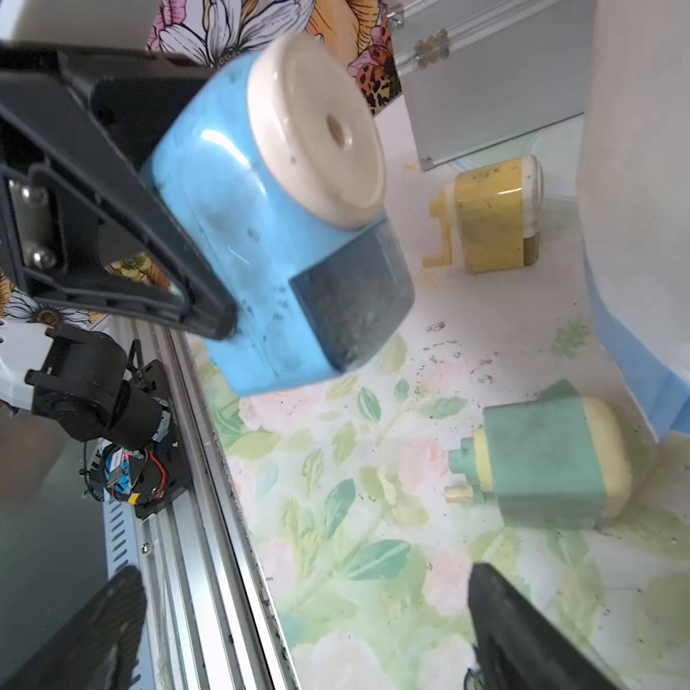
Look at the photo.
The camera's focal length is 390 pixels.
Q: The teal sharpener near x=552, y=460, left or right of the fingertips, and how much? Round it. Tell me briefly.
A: Estimate: 13 cm right.
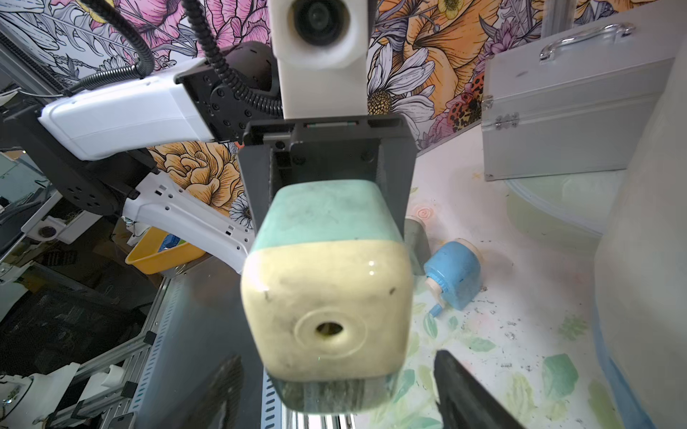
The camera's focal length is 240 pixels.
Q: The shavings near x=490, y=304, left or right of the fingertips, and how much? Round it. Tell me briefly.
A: Estimate: 22 cm right.
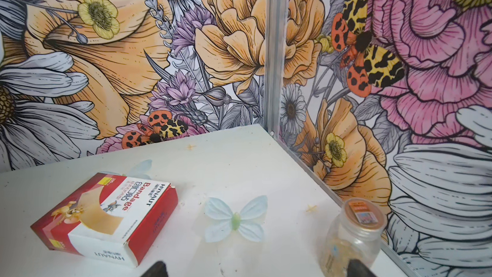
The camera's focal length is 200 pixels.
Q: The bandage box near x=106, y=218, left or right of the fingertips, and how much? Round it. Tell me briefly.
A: Estimate: 19 cm left.
